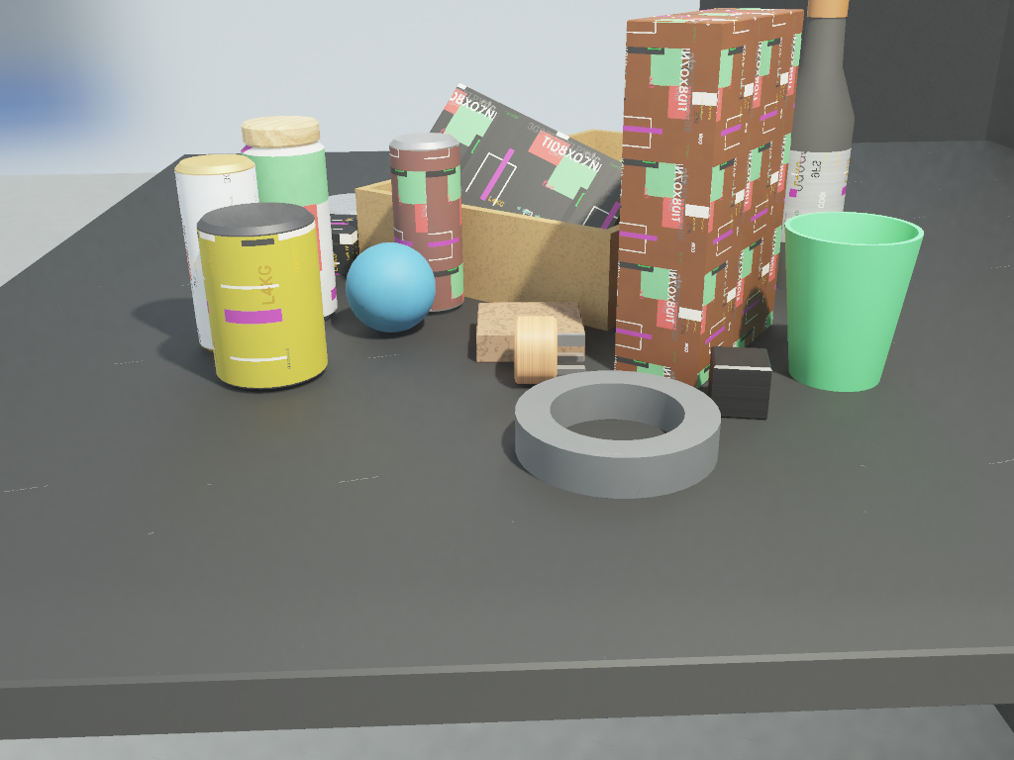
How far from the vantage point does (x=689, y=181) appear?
594mm

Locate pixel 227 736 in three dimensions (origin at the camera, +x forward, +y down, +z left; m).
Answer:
(1.441, 0.520, 0.408)

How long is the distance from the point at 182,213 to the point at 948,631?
0.53 meters

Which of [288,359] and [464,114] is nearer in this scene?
[288,359]

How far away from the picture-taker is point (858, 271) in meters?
0.59

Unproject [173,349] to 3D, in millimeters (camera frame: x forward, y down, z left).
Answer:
(717, -22, 242)

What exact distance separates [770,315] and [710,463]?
244 mm

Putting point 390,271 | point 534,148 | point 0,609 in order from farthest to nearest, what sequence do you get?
point 534,148 > point 390,271 > point 0,609

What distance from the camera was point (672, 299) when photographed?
2.058 feet

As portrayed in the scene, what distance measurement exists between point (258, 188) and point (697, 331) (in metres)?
0.33

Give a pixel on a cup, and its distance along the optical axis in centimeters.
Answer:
(845, 295), 60.4 centimeters

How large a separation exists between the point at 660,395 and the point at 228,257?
0.28 m

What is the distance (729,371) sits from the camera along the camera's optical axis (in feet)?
1.94

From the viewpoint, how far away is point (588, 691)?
0.40 meters

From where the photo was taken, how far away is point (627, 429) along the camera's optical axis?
1.933ft

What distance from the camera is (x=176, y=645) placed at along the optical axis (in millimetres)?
409

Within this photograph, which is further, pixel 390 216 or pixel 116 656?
pixel 390 216

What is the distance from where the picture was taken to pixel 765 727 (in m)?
1.45
